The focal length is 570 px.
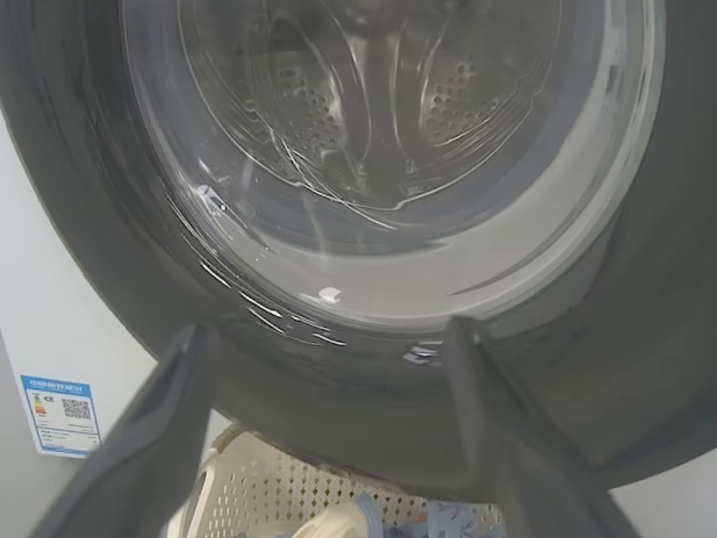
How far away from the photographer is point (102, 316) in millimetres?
482

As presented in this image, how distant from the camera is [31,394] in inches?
21.27

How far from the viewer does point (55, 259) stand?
0.447 meters

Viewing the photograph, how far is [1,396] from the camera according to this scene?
66.2 cm

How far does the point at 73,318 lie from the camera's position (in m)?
0.484
